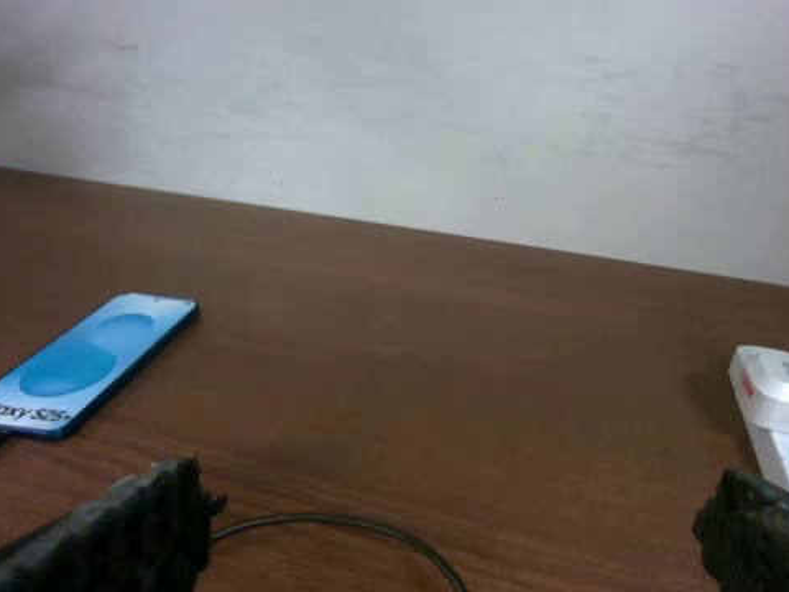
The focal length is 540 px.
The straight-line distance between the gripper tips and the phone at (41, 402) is 0.36m.
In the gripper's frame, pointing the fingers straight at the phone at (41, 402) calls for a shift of 0.27m left and 0.13m down.
